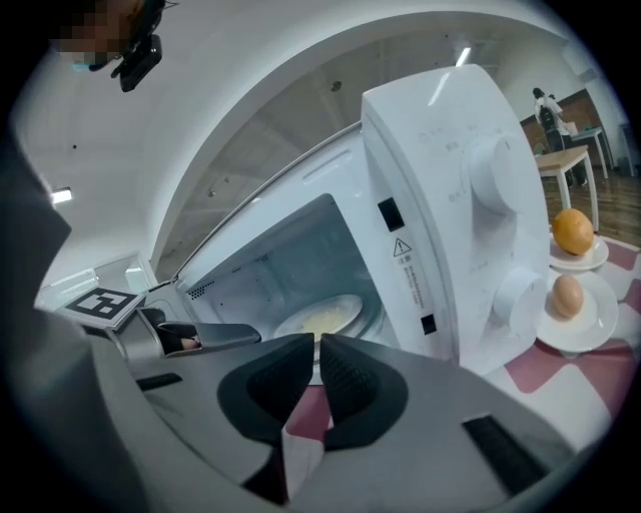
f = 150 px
Euclidean distance point (393,187) to the microwave located at (441,191): 36 millimetres
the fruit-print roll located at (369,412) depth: not in frame
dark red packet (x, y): not in frame
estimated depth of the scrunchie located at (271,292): not in view
